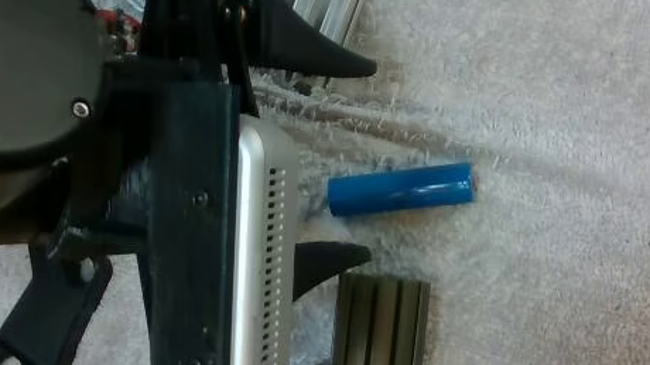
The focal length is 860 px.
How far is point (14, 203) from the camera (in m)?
0.230
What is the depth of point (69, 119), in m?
0.197
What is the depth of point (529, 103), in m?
0.385
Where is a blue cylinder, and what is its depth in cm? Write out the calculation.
Location: (428, 187)
Opposite edges: (328, 198), (472, 182)
Apparent span = √((472 - 328)² + (198 - 182)²) = 145 px
Actual span ≈ 6.4 cm
Distance from the camera = focal length × actual span / apparent span = 860 × 6.4 / 145 = 38.0 cm
